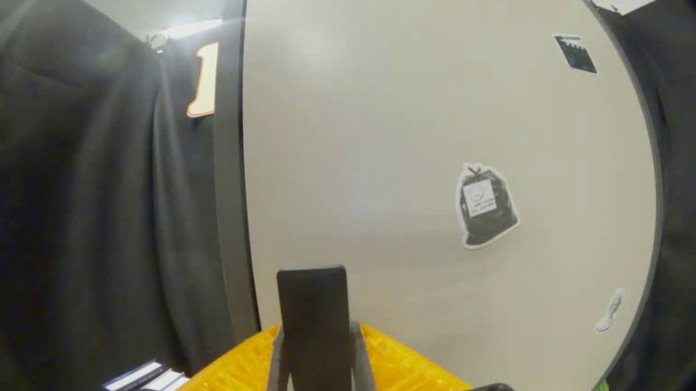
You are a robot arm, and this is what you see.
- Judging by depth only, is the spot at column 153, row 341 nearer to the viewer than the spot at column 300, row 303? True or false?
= False
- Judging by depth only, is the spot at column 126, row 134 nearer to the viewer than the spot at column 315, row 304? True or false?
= False
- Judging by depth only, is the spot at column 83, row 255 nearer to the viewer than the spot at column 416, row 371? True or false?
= False
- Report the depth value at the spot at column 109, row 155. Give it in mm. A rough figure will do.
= 598
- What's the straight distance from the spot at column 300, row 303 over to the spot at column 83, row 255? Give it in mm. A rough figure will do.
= 719
